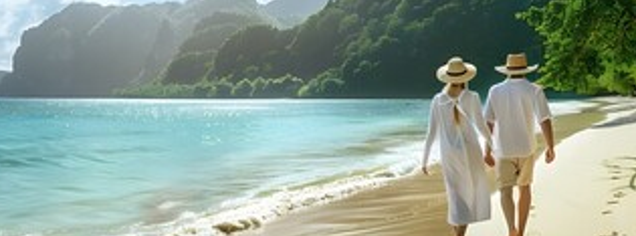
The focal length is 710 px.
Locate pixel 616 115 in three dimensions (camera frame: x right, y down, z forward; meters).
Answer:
(13.90, -0.09, 33.40)

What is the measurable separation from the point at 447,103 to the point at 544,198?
11.7 feet

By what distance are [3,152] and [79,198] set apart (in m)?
16.4

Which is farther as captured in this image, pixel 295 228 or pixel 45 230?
pixel 45 230

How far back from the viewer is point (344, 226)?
8.85m

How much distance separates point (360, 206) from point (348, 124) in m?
36.0

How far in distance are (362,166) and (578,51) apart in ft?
31.4

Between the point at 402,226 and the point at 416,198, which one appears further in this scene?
the point at 416,198

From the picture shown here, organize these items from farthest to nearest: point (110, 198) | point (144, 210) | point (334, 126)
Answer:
point (334, 126), point (110, 198), point (144, 210)

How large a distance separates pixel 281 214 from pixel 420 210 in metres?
2.00

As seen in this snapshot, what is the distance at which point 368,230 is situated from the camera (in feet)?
27.5

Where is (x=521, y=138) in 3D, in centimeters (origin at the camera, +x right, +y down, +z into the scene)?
(172, 17, 606)

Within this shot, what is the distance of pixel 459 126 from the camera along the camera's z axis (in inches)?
235

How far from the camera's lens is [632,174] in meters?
10.2

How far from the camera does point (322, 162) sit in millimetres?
21238

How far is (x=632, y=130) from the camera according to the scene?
67.5 feet

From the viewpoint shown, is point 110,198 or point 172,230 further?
point 110,198

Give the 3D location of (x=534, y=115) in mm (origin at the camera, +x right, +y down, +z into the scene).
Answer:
(1873, -18, 6217)

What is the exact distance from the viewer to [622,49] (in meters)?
23.1

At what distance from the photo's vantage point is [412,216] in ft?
29.7

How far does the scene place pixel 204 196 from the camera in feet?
47.6

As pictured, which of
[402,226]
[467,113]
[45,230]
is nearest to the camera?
[467,113]

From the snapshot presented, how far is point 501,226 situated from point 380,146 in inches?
753
